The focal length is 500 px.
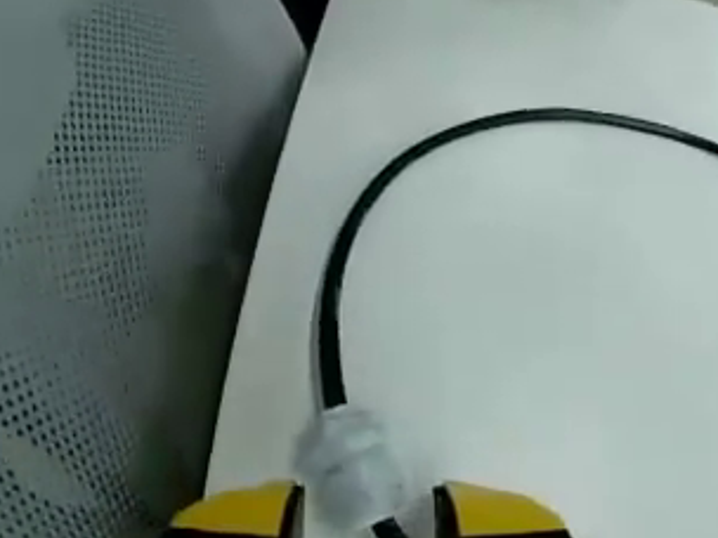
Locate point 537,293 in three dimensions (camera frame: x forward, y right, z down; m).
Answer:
(0.172, 0.064, 0.009)

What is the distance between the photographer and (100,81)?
0.532ft

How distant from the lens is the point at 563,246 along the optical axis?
186 mm

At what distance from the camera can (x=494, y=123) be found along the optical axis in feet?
0.780

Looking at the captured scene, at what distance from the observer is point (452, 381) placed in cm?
15.1

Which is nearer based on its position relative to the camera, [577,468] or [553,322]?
[577,468]

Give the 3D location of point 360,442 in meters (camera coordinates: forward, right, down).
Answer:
(0.122, 0.000, 0.044)

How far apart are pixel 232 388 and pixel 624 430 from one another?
0.411ft

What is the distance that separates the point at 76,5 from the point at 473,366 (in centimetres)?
19.8

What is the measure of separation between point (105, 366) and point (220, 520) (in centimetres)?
8.1

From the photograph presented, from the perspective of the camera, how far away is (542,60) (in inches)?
11.55

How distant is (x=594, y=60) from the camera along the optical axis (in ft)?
0.980

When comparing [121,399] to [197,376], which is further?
[197,376]

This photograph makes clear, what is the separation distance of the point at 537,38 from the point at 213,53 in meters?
0.229

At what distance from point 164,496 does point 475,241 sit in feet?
0.489

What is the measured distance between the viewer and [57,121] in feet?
0.472

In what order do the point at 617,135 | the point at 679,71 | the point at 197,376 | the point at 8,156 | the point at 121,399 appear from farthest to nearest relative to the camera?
the point at 679,71 → the point at 617,135 → the point at 197,376 → the point at 121,399 → the point at 8,156

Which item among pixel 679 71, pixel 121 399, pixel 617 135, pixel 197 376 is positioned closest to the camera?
pixel 121 399

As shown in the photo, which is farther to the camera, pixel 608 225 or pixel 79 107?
pixel 608 225

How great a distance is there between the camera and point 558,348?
0.157 m

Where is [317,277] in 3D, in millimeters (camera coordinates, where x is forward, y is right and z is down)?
(180, -15, 3)

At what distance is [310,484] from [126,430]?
0.065m

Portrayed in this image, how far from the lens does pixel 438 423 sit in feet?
0.466
